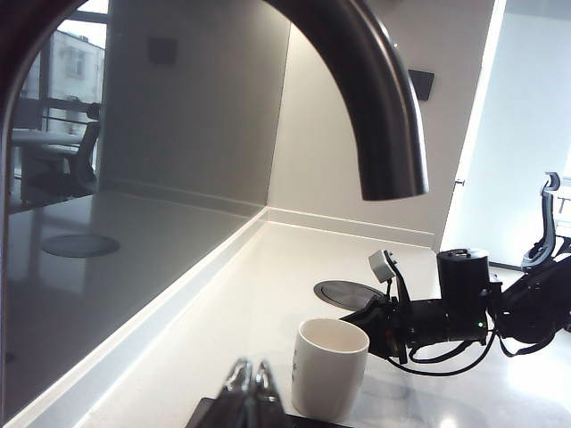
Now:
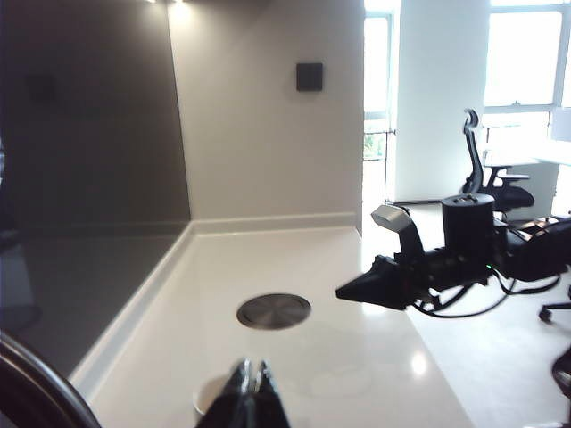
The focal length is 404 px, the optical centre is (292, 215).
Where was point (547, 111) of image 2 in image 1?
out of view
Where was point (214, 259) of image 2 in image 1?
[287, 243]
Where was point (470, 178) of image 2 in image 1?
[539, 244]
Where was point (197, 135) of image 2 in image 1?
[293, 122]
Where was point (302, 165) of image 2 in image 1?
hidden
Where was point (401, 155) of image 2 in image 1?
[466, 207]
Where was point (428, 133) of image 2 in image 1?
[499, 190]
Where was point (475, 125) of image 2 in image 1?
[555, 189]
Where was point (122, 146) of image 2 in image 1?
[241, 100]
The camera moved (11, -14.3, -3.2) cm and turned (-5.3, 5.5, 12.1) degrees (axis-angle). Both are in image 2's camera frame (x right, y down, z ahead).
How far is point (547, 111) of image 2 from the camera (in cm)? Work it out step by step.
Same point in image 1: out of view, so can't triangulate
Estimated depth ≈ 380.3 cm
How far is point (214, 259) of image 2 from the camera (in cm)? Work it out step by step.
Same point in image 1: (287, 243)
Lens distortion: small
Corrected for the turn = (287, 243) rotated by (5.3, -5.5, -12.1) degrees = (250, 210)
Parallax in y = 210 - 259 = -49 px
Pixels from centre = 210 - 215 = -5 px
Depth = (focal length * move down - pixels from centre * move ahead) / parallax = (404 * (-14.3) - (-5) * (-3.2)) / (-49) = (-5777.2 - 16) / (-49) = -5793.2 / (-49) = 118.2 cm
